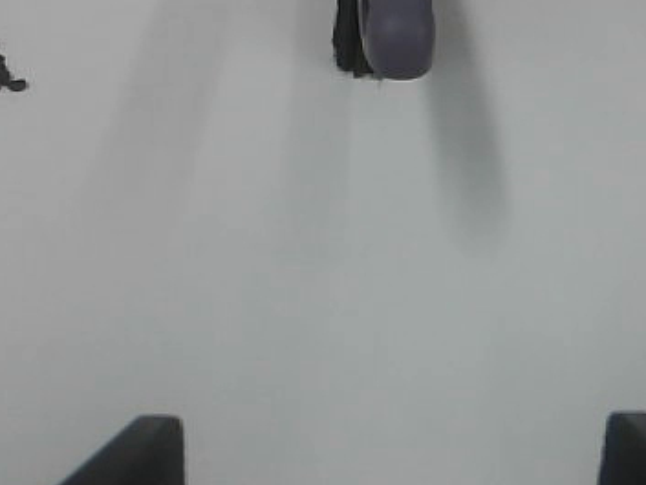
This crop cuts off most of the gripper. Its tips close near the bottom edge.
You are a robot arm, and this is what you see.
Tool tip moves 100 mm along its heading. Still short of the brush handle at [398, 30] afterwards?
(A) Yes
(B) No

A

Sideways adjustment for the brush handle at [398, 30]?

right: 8 mm

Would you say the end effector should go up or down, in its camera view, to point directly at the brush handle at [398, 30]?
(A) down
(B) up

B

